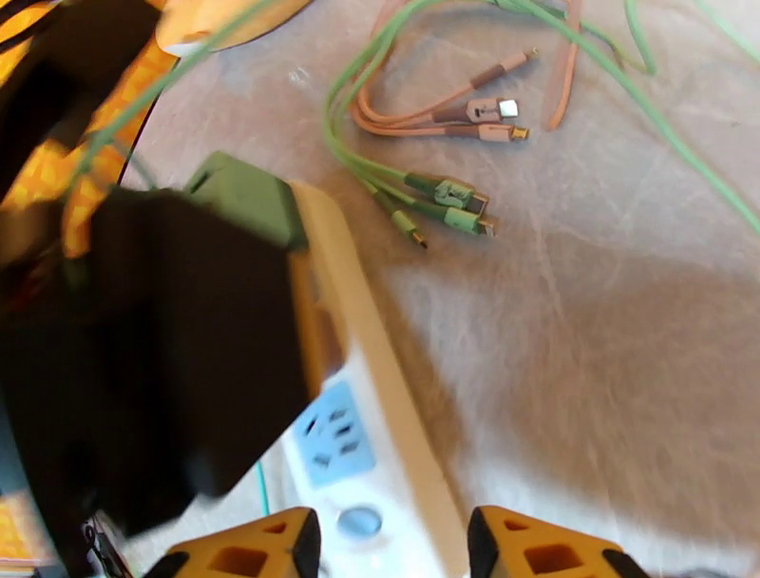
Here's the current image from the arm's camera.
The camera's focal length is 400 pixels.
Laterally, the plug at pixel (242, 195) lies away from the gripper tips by six centimetres left.
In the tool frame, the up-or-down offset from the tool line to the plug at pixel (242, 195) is six centimetres up.
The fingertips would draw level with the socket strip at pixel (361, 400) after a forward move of five centimetres.
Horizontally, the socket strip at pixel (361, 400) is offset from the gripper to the left.
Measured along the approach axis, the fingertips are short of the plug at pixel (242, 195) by eight centimetres.
